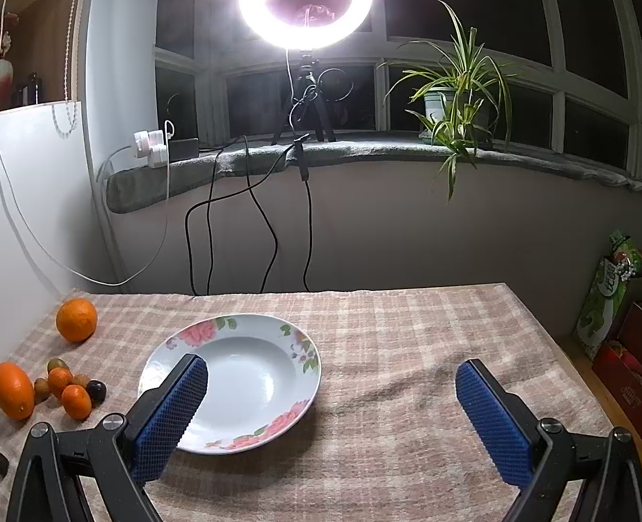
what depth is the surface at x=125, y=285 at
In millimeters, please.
roughly 624 millimeters
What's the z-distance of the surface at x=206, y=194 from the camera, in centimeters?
roughly 51.6 centimeters
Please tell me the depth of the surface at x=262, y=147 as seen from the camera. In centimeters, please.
roughly 50.0 centimeters
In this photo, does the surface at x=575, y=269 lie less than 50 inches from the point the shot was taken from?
yes
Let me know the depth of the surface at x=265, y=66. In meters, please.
roughly 1.044 meters
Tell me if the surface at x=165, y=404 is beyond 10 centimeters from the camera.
no
